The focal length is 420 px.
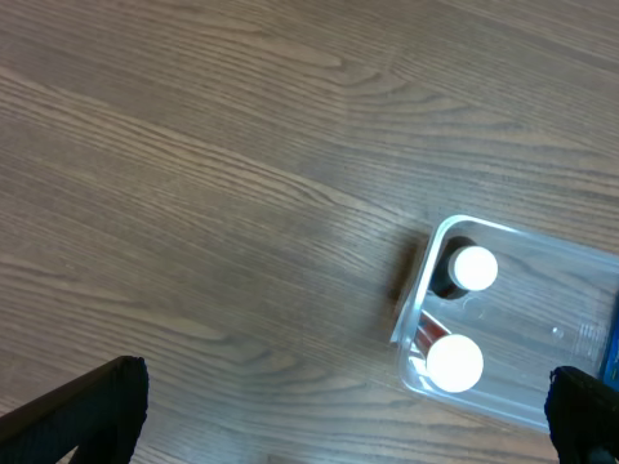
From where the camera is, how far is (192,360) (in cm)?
39.4

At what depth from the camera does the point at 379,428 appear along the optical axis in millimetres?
380

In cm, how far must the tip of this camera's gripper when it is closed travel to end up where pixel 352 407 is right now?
31.6

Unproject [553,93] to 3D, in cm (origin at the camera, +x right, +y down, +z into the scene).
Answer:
(23.9, -13.6, 38.9)

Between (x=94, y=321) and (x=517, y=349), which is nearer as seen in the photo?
(x=517, y=349)

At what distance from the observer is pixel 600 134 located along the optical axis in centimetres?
38.4

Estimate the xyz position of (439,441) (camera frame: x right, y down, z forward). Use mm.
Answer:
(120, 194, 375)

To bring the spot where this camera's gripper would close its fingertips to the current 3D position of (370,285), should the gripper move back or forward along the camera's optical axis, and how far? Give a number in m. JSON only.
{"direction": "forward", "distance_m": 0.294}

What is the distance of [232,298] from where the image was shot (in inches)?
15.58

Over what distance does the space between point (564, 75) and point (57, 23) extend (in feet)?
1.627

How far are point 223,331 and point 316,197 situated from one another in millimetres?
151

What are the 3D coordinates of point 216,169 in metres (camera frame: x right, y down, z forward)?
(-0.087, -0.059, 0.405)

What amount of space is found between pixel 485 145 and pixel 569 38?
0.140m

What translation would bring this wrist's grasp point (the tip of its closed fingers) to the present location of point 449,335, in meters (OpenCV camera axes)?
(0.077, 0.029, 0.152)

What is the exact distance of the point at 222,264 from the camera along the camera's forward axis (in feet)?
1.307

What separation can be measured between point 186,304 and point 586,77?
44.4 cm

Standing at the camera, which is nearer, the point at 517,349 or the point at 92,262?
the point at 517,349

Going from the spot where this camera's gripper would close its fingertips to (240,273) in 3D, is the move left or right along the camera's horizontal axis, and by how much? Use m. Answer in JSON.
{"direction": "left", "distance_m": 0.071}

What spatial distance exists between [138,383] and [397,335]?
31.8 cm

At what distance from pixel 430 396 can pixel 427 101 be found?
27.9 centimetres

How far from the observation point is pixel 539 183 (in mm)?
384

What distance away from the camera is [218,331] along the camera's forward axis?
0.395 m

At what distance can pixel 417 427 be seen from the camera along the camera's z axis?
0.377 meters

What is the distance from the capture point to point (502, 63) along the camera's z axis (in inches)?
15.52
